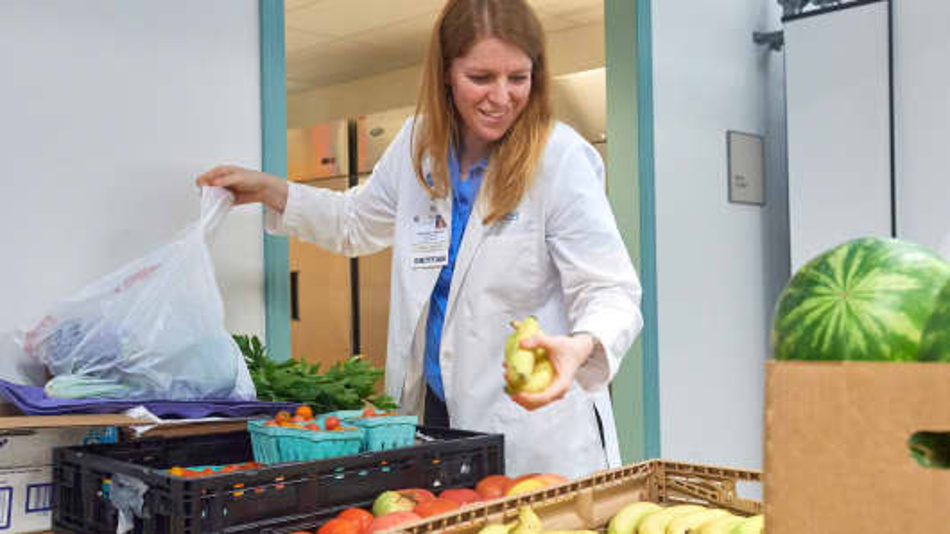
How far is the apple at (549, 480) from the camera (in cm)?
127.7
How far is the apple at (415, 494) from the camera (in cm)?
125.2
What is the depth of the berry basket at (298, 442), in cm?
128.1
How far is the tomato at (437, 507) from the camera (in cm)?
114.6
